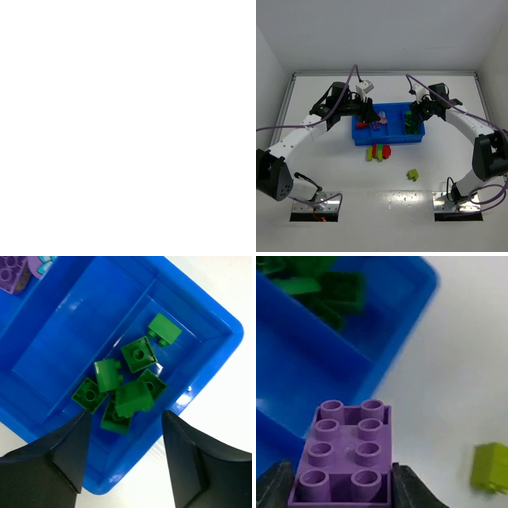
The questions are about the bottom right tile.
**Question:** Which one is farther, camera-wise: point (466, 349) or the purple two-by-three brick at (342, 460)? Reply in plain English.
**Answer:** I think point (466, 349).

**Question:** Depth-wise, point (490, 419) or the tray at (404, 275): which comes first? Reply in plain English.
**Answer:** The tray at (404, 275).

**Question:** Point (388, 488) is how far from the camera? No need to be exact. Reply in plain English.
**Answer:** Somewhere near 13 cm.

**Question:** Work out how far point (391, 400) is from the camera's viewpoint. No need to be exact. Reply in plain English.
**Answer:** About 41 cm from the camera.

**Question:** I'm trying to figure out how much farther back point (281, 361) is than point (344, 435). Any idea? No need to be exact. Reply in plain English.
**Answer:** It's 21 cm farther away.

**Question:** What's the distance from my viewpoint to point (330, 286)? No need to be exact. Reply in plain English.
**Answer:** It's roughly 38 cm from the lens.

